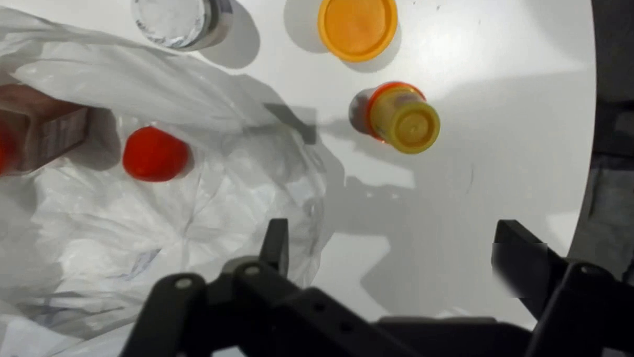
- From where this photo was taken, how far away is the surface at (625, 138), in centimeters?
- It's 119.1cm away.
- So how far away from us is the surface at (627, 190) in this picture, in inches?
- Its depth is about 44.6in.
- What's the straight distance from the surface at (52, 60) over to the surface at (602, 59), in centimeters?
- Around 132.6cm, point to point.
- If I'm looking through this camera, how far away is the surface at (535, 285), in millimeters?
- About 130mm from the camera.
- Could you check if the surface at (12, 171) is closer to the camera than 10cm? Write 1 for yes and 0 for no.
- 0
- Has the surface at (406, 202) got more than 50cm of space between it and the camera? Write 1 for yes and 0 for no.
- 0
